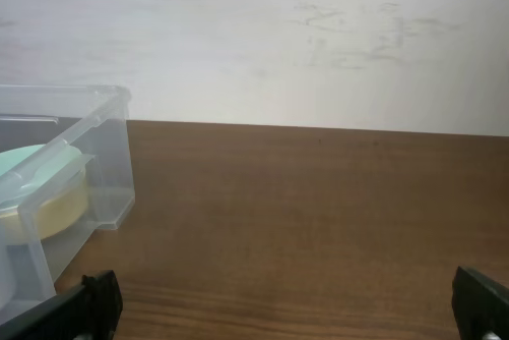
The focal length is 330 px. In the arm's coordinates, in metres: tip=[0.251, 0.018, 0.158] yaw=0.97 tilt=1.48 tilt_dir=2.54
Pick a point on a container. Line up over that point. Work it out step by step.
Container: at (45, 189)
Going straight down, the gripper lands: below the image
Gap right in the image ≈ -0.173 m
Gap up in the image ≈ 0.135 m
Image right, in the arm's axes = (cos(yaw), sin(yaw)) = (cos(0.97), sin(0.97)) = (0.565, 0.825)
Image up, in the arm's axes = (-sin(yaw), cos(yaw)) = (-0.825, 0.565)
Move = gap right × image right + gap up × image up = -0.173 × (0.565, 0.825) + 0.135 × (-0.825, 0.565) = (-0.209, -0.066) m
Target = tip + move = (0.251, 0.018) + (-0.209, -0.066) = (0.042, -0.048) m
Distance to move = √((-0.209)² + (-0.066)²) = 0.219 m
Lined up to begin with (within 0.02 m)? 0.219 ≥ 0.02, so no
